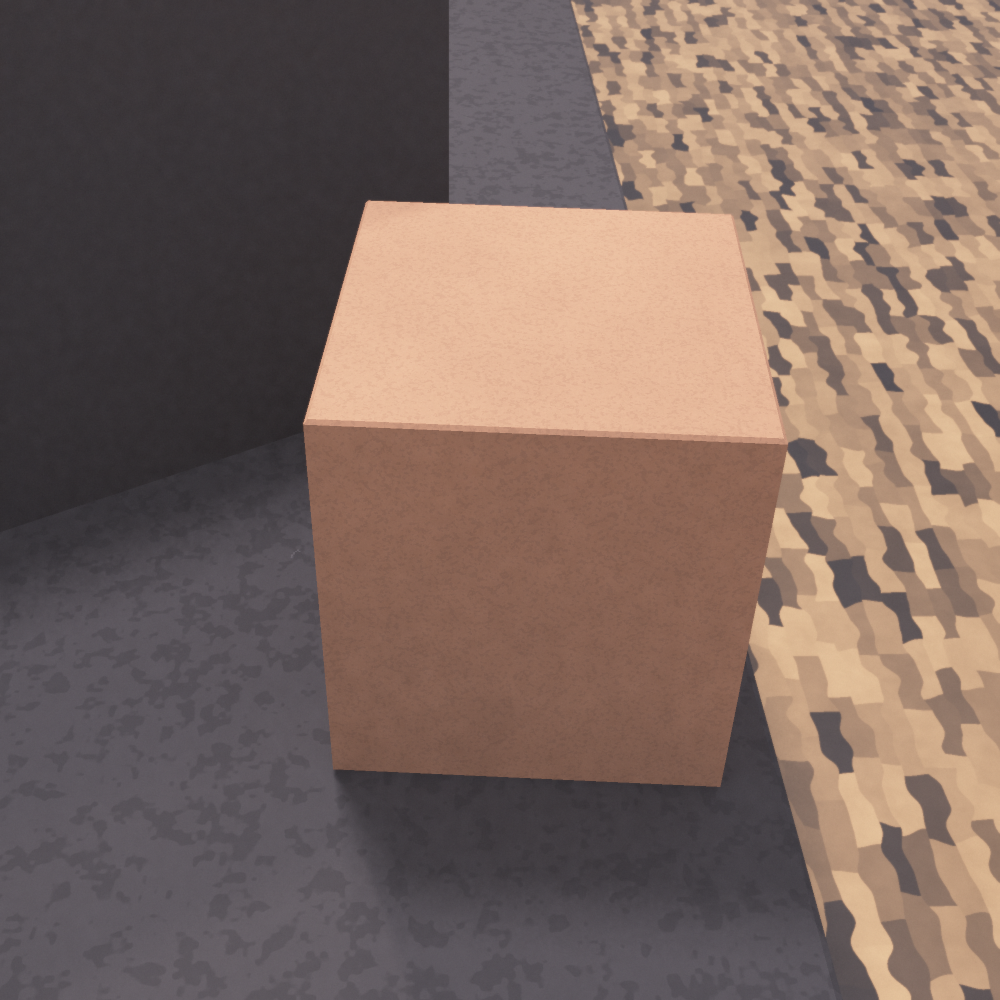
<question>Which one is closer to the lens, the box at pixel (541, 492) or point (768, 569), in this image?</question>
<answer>The box at pixel (541, 492).</answer>
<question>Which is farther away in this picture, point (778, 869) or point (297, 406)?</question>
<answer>Point (297, 406).</answer>
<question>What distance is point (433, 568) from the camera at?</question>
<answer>26.0 centimetres.</answer>
